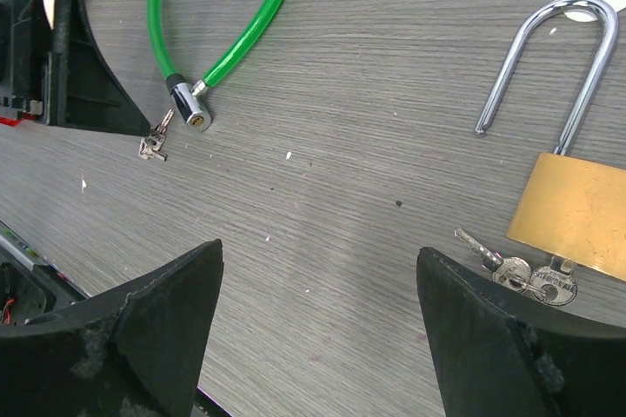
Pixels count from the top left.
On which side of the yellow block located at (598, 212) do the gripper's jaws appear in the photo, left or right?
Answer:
left
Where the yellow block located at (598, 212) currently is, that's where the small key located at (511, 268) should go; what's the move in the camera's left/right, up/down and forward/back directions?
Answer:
right: 1.0 in, then up: 1.1 in, then back: 1.0 in
